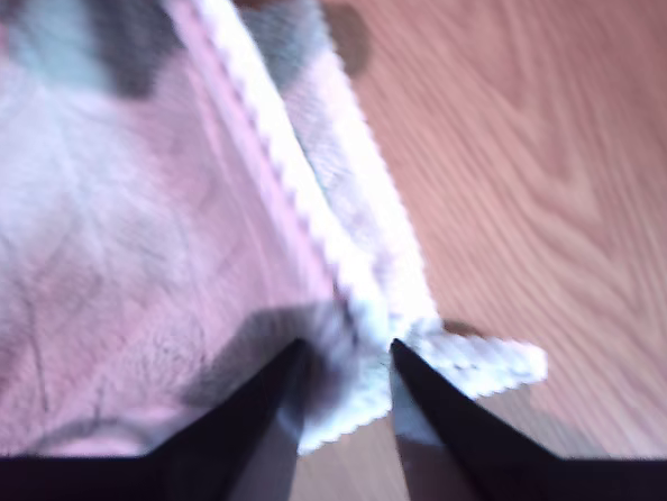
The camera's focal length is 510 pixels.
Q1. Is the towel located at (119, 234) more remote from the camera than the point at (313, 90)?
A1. no

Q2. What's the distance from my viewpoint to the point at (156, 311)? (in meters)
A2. 0.156 meters

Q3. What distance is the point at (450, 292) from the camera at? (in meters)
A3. 0.185 meters

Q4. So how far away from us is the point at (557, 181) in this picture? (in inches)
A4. 7.9 inches

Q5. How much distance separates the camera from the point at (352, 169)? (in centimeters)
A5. 18.0 centimeters

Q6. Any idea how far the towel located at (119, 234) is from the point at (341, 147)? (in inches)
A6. 3.1 inches

